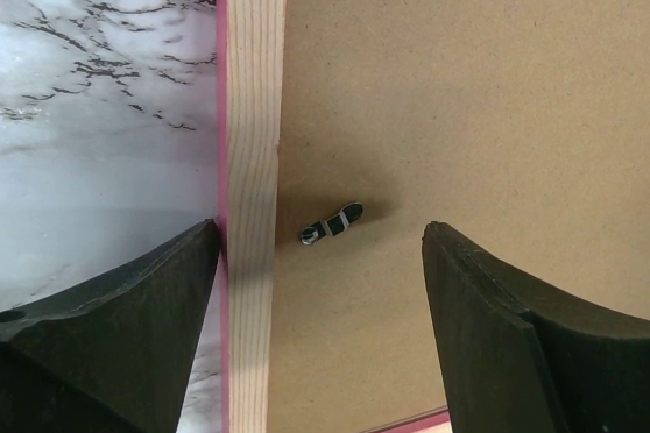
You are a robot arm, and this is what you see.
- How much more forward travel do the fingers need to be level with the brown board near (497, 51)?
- ~57 millimetres.
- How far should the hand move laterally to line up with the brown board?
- 62 millimetres to the right.
